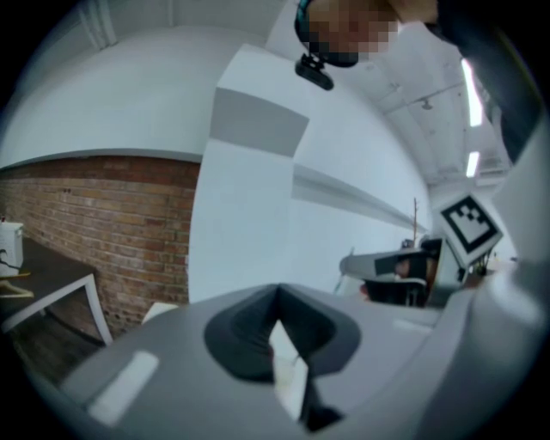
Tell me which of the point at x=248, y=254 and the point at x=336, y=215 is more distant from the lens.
point at x=336, y=215
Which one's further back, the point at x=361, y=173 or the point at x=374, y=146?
point at x=374, y=146
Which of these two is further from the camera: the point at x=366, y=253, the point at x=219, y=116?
point at x=366, y=253
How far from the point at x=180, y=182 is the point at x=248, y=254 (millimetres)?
502
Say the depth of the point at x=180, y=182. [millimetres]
559
